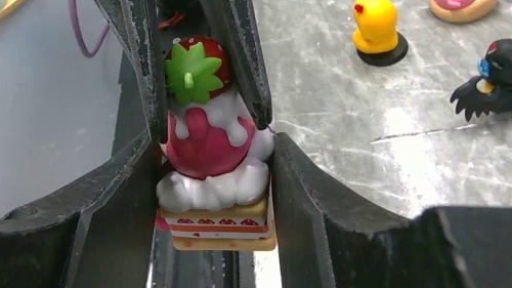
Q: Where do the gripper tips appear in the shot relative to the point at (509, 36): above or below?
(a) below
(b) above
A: a
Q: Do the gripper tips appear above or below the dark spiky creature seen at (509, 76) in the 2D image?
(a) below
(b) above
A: a
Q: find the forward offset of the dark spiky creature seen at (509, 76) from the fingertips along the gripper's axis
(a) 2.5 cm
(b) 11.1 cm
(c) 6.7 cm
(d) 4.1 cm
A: b
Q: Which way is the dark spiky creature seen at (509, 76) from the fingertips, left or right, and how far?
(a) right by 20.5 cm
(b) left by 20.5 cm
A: a
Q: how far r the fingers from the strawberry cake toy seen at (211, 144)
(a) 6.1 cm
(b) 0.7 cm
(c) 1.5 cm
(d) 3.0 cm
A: d
